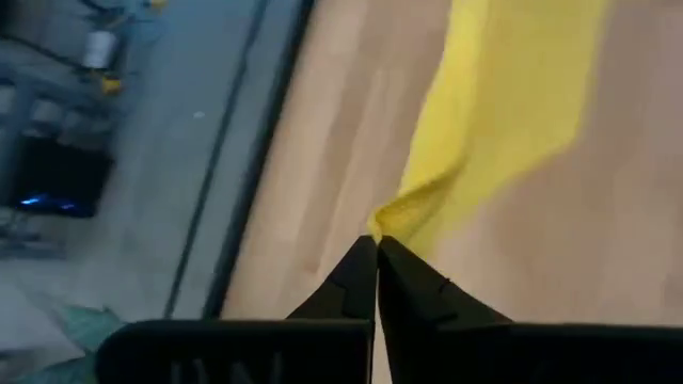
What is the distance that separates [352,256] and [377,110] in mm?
386

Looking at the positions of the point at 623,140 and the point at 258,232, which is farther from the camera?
the point at 258,232

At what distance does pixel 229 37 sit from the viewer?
2.14 m

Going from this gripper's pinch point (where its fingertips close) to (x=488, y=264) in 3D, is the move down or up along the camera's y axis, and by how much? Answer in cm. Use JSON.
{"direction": "down", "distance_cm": 5.0}

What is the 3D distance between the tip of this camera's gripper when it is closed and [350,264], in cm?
2.9

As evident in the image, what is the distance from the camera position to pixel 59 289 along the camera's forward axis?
2.54m

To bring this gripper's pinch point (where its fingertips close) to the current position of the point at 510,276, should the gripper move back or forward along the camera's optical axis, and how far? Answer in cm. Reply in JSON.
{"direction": "forward", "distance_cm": 22.4}

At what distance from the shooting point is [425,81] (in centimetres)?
42.3

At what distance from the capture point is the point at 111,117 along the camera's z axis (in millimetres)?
2690

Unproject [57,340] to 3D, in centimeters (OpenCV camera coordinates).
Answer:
(-202.7, 102.6, 241.1)

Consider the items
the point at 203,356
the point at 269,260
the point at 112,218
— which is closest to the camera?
the point at 203,356

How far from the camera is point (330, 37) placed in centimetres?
51.8

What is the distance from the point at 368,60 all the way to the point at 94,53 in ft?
10.24

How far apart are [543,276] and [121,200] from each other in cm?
269.0

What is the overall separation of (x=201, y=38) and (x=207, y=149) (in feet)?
2.77

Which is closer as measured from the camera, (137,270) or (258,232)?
(258,232)

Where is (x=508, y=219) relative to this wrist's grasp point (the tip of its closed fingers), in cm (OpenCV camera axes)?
(15.4, 0.5, 23.6)

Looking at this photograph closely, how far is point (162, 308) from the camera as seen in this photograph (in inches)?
75.89

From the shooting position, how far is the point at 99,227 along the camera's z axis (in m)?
2.44

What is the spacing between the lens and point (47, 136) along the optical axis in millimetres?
2502

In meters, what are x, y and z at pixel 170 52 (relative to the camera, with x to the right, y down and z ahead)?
(-1.249, -1.023, 2.455)

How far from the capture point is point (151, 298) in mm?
2002

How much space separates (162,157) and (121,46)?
129.0 centimetres

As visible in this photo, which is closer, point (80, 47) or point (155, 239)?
point (155, 239)

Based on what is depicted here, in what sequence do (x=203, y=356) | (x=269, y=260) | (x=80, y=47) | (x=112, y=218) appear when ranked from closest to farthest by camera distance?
(x=203, y=356) < (x=269, y=260) < (x=112, y=218) < (x=80, y=47)

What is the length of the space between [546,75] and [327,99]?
0.899 ft

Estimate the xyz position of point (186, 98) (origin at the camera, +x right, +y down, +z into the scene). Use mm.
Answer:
(-1031, -631, 2240)
